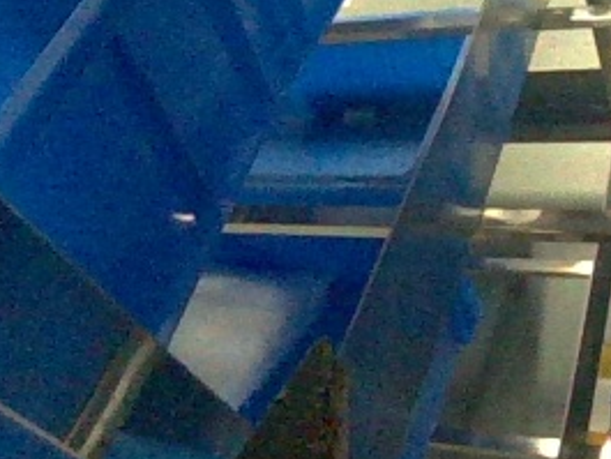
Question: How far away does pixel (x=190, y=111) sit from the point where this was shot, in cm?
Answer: 52.9

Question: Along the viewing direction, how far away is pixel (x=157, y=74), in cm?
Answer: 49.5

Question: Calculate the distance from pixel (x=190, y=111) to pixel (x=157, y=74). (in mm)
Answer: 39

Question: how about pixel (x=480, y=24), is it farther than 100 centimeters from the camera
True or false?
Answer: false

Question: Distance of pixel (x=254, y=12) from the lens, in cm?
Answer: 60.9

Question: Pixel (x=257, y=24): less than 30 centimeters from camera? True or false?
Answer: false

